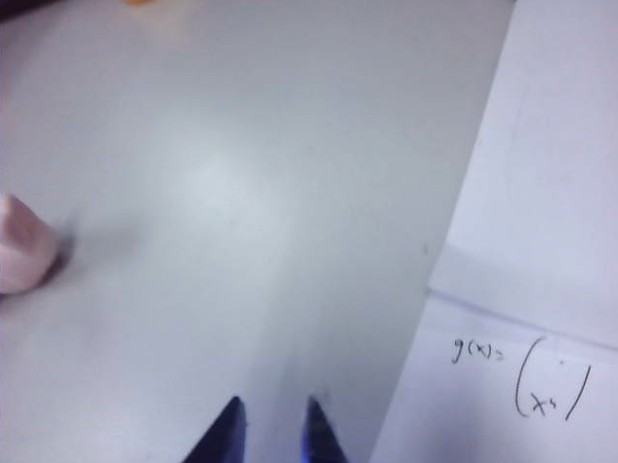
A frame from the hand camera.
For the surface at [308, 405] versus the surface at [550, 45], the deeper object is the surface at [550, 45].
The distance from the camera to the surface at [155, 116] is 24.3 cm.
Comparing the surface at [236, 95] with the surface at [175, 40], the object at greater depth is the surface at [175, 40].
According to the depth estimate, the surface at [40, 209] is 23.8 cm from the camera.
